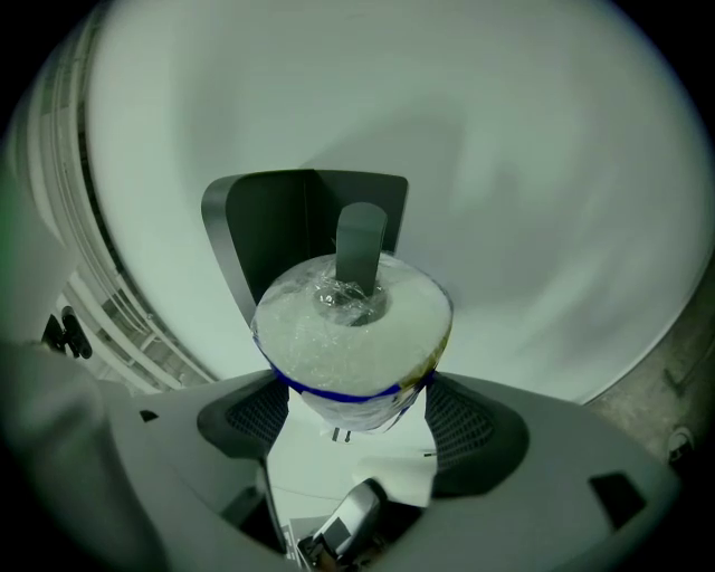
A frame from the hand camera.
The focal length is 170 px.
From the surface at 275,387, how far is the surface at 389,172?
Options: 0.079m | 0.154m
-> 0.154m
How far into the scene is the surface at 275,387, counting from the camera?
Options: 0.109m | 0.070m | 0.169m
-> 0.070m
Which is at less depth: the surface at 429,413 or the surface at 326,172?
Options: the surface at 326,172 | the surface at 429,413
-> the surface at 429,413
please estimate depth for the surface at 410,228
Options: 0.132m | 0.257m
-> 0.132m
